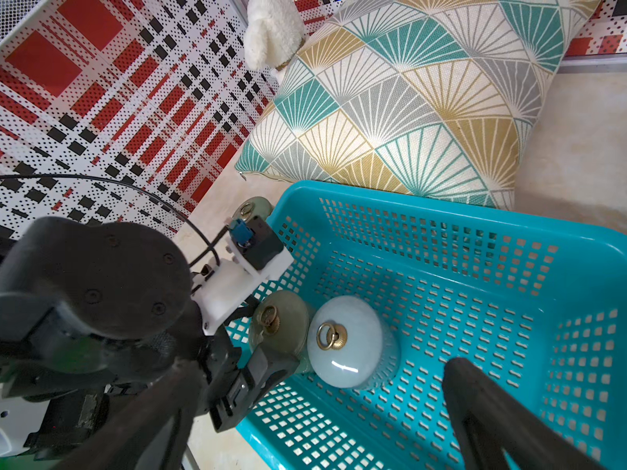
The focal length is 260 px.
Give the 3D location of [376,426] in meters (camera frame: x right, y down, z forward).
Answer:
(0.069, 0.194, 0.287)

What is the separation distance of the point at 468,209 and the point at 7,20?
0.710 m

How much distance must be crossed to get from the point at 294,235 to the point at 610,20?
20.46 inches

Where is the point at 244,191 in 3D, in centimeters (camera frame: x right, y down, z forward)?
(-16.0, -9.5, 61.2)

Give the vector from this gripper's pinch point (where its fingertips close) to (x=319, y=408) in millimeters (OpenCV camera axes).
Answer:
(5, 138, 211)

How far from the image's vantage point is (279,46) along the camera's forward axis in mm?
494

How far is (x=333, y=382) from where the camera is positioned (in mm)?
244

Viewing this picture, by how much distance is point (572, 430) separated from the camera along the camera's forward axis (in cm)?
18.7

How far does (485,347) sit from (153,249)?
0.315m

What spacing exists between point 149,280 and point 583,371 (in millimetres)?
300

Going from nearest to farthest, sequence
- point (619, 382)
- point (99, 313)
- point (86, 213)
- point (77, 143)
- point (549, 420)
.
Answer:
point (99, 313) < point (619, 382) < point (549, 420) < point (77, 143) < point (86, 213)

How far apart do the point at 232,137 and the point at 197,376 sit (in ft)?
2.483

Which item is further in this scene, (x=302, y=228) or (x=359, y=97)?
(x=302, y=228)

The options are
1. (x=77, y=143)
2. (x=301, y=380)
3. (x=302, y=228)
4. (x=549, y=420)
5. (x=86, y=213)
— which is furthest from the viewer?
(x=86, y=213)

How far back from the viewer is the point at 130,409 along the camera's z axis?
0.229ft

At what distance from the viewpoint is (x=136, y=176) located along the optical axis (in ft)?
2.034

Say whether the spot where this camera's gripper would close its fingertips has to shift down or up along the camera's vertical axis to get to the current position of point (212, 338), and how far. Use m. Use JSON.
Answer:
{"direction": "down", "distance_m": 0.029}

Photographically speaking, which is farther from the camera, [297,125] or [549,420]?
[297,125]

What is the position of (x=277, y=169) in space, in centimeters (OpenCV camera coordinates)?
(-5.7, -9.8, 42.0)

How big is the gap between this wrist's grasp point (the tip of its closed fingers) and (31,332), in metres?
0.141

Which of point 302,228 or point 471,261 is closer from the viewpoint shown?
point 471,261

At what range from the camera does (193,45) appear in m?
0.621

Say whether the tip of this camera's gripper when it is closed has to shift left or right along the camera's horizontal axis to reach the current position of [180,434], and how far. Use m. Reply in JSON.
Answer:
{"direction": "left", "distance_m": 0.045}

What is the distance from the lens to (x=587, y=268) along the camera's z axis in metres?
0.205

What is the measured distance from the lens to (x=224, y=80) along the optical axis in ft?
2.284

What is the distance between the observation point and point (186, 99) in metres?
0.646

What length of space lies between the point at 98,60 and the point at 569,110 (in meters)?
0.802
